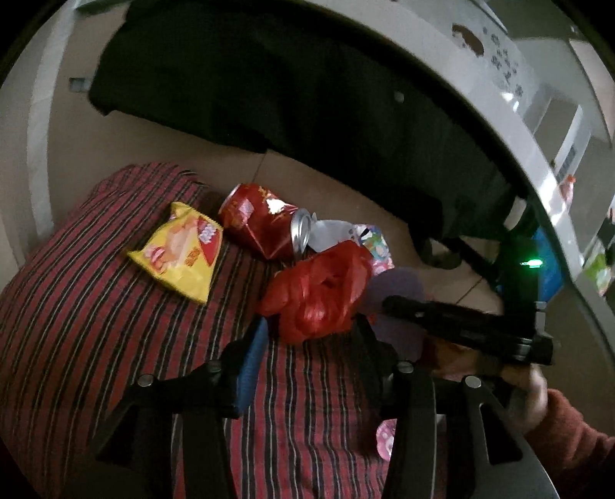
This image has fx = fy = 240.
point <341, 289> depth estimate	18 cm
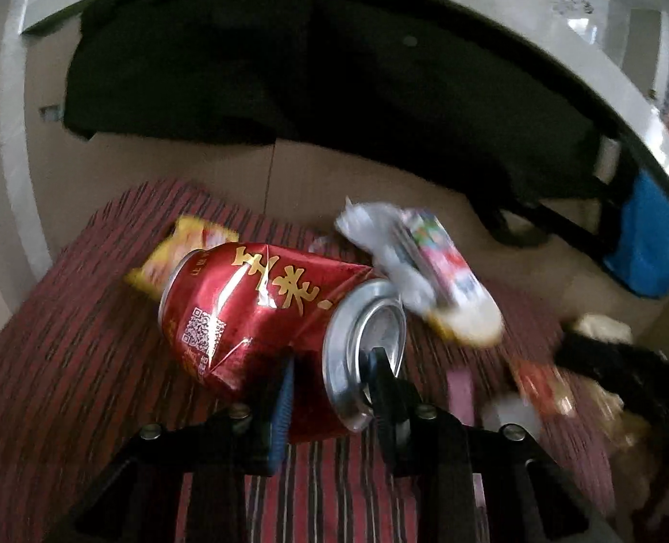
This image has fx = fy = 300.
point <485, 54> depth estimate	19 cm
